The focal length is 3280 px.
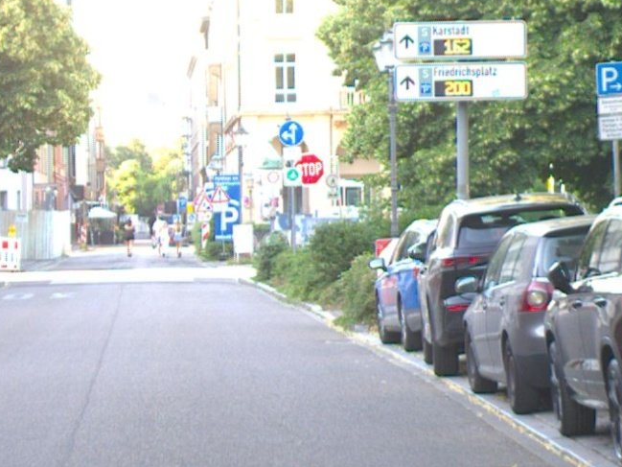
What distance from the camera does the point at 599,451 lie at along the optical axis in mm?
21484

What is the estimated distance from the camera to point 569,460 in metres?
20.8

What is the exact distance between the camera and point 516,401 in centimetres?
2680

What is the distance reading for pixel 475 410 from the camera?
25.6 meters
